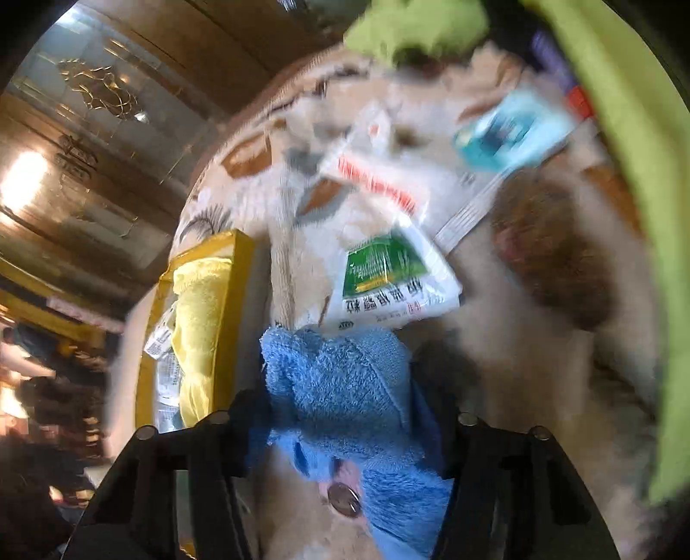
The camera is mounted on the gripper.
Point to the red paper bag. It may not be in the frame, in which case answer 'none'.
none
What distance is the teal packet from the camera at? Measure in inches. Digits only. It may not be in the frame, in which case answer 'none'.
4.5
How far apart, point to point, are the surface at 371,480 and the blue towel located at 345,388? Measure in inches. Digits only. It may not be in the frame, in which case answer 'none'.
1.9
I'd like the distance from the camera to the bedcover located at 518,388. Measure in inches. Digits only. It may not be in the frame, in which case answer 'none'.
4.1
